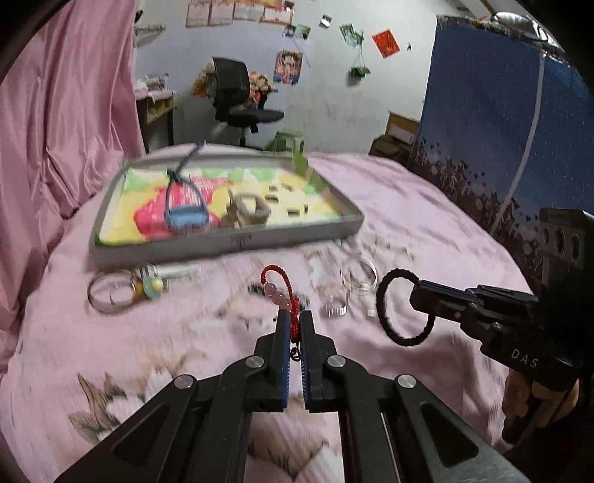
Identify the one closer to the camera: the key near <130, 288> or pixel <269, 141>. The key near <130, 288>
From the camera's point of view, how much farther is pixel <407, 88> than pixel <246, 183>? 1613 mm
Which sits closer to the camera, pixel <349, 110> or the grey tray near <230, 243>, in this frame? The grey tray near <230, 243>
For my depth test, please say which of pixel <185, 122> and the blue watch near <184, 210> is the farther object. Pixel <185, 122>
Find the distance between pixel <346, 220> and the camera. 293 mm
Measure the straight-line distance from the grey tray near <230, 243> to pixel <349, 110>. 2531 mm
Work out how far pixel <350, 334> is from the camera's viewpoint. 192 mm
